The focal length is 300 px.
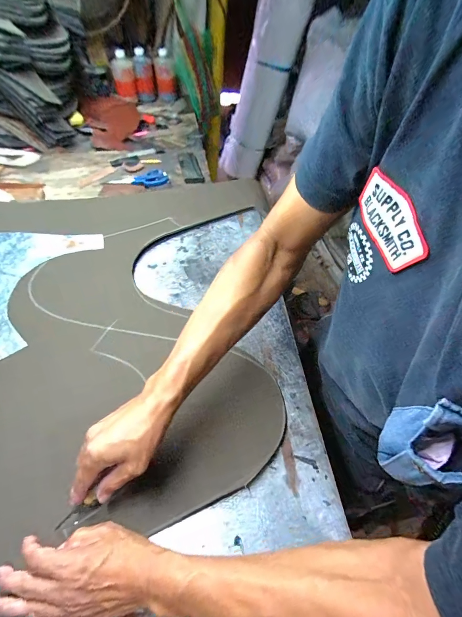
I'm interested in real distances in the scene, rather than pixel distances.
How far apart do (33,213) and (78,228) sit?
10.6 centimetres

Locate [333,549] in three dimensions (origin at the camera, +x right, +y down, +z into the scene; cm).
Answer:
(9.0, 21.3, 26.5)

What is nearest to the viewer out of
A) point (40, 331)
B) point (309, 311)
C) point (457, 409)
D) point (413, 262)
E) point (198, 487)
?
point (457, 409)

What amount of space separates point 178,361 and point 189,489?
17.0 centimetres

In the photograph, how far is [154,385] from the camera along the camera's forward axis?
353mm

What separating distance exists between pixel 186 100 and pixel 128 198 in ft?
2.40

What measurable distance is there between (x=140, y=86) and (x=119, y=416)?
1228 millimetres

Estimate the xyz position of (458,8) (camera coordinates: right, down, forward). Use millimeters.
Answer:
(128, -168, 173)

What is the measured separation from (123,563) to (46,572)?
7.2 centimetres

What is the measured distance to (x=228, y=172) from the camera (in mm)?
2380

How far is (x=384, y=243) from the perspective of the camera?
0.837 feet

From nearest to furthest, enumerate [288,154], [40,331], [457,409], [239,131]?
1. [457,409]
2. [40,331]
3. [288,154]
4. [239,131]

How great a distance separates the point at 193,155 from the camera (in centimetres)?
90.7

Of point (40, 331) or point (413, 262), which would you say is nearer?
point (413, 262)

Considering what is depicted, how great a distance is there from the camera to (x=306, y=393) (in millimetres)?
466

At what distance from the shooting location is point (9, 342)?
19.14 inches

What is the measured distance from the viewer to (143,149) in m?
0.92

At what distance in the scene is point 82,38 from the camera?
93.5cm

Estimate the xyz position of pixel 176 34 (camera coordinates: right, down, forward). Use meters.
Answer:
(-0.197, -0.997, 1.109)

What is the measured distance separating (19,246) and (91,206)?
180 mm

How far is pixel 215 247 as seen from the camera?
64.6 cm

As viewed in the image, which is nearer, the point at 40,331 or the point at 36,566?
the point at 36,566

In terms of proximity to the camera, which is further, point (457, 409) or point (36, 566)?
point (36, 566)
